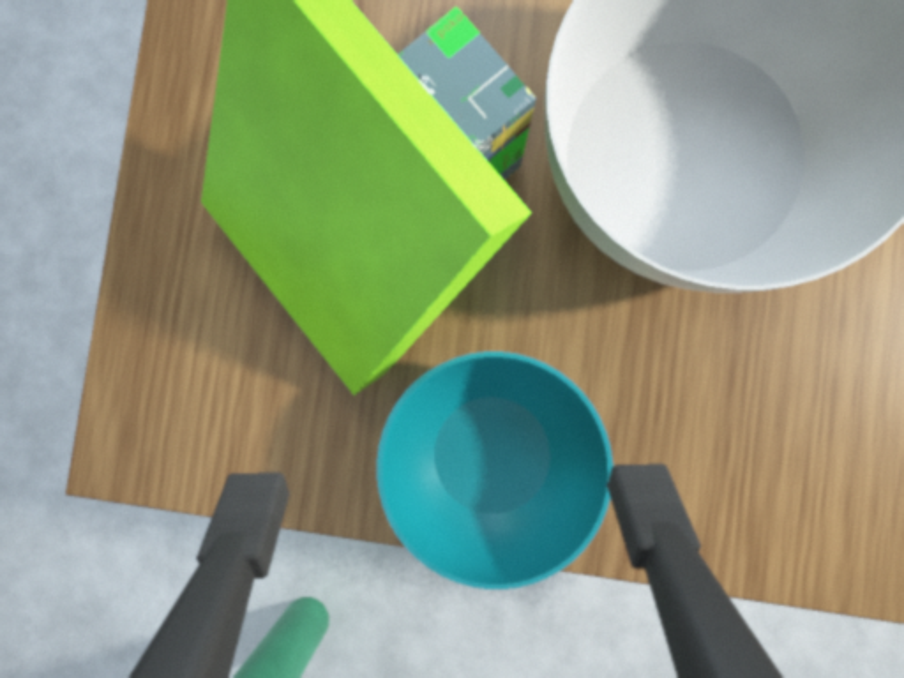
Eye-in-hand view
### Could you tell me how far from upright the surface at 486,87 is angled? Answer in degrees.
90 deg

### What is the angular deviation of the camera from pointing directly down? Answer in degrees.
4 deg

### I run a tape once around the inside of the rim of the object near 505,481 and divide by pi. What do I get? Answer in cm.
13.7 centimeters

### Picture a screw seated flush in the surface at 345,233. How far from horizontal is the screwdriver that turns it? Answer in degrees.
39 deg

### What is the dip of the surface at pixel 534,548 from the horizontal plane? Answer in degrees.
62 deg

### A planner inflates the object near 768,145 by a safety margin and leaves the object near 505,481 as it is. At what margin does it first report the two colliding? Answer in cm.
7.5 centimeters

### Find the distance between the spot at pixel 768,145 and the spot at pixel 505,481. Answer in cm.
30.2 centimeters

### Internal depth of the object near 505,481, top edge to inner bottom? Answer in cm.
5.1 centimeters

